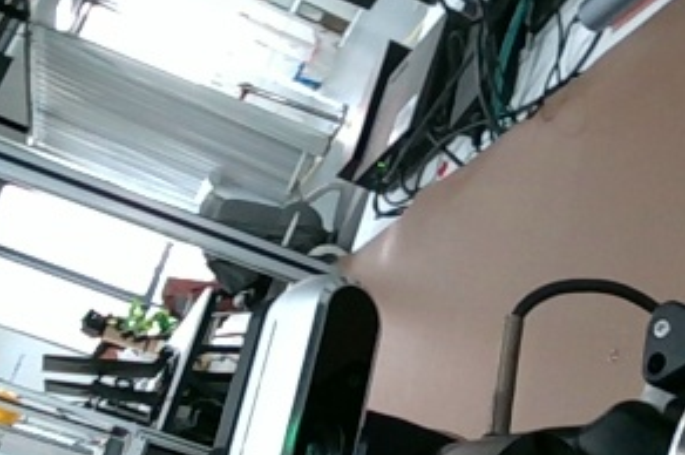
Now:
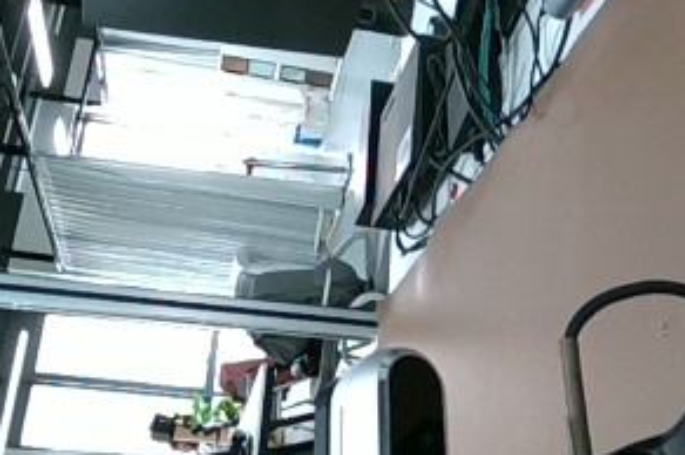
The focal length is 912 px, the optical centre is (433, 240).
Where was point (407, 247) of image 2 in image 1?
[382, 211]
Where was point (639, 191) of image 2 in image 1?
[624, 217]
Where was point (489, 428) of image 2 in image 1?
[418, 400]
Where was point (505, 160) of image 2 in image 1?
[501, 152]
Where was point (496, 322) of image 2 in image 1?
[451, 306]
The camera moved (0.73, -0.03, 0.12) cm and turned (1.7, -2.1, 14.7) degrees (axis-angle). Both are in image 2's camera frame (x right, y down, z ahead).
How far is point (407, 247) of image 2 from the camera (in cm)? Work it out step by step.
Match in image 1: (382, 211)
Lens distortion: small
Without the rotation = (382, 211) rotated by (-1.7, 2.1, -14.7) degrees = (413, 247)
Parallax in x = 413 - 407 = 6 px, too small to triangulate
Depth: about 122.8 cm
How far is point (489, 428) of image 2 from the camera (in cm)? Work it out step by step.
Match in image 1: (418, 400)
Lens distortion: small
Without the rotation = (418, 400) rotated by (-1.7, 2.1, -14.7) degrees = (496, 422)
Parallax in x = 496 - 489 = 7 px, too small to triangulate
Depth: about 83.2 cm
